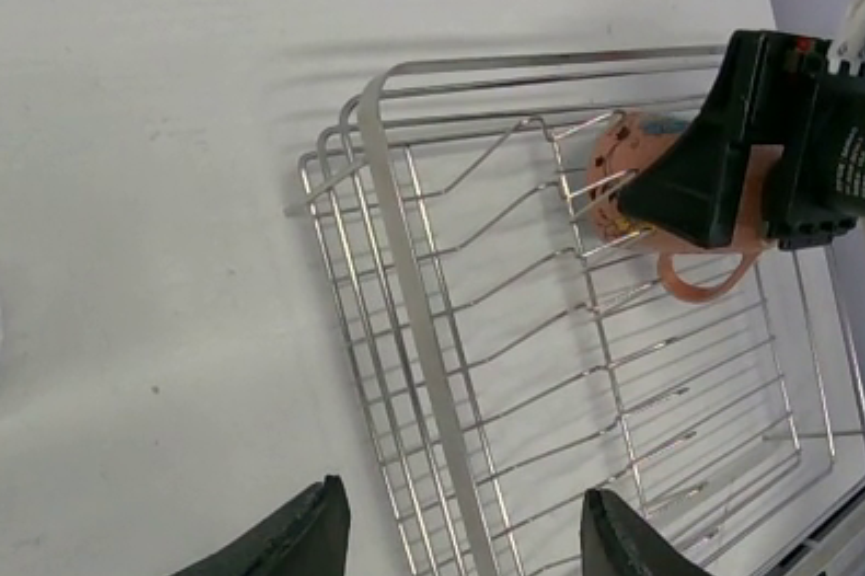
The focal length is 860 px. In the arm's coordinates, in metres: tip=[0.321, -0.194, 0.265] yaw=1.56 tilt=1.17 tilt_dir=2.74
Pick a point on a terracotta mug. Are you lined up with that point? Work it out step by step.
Terracotta mug: pixel (642, 134)
Spot straight below the gripper: (59, 507)
Error right in the picture ≈ 0.264 m
Error up in the picture ≈ 0.212 m
Picture right, in the arm's axes = (cos(yaw), sin(yaw)) = (cos(1.56), sin(1.56)) = (0.011, 1.000)
Picture up, in the arm's axes = (-sin(yaw), cos(yaw)) = (-1.000, 0.011)
Move = error right × picture right + error up × picture up = 0.264 × (0.011, 1.000) + 0.212 × (-1.000, 0.011) = (-0.209, 0.266) m
New position = tip + move = (0.321, -0.194) + (-0.209, 0.266) = (0.112, 0.072) m
Length of the move = √((-0.209)² + 0.266²) = 0.338 m
Lined up (within 0.02 m)? 0.338 ≥ 0.02, so no
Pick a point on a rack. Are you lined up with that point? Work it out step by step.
Rack: pixel (531, 373)
Spot straight below the gripper: (59, 507)
Error right in the picture ≈ 0.252 m
Error up in the picture ≈ 0.085 m
Picture right, in the arm's axes = (cos(yaw), sin(yaw)) = (cos(1.56), sin(1.56)) = (0.011, 1.000)
Picture up, in the arm's axes = (-sin(yaw), cos(yaw)) = (-1.000, 0.011)
Move = error right × picture right + error up × picture up = 0.252 × (0.011, 1.000) + 0.085 × (-1.000, 0.011) = (-0.082, 0.253) m
New position = tip + move = (0.321, -0.194) + (-0.082, 0.253) = (0.239, 0.059) m
Length of the move = √((-0.082)² + 0.253²) = 0.266 m
Lined up (within 0.02 m)? 0.266 ≥ 0.02, so no
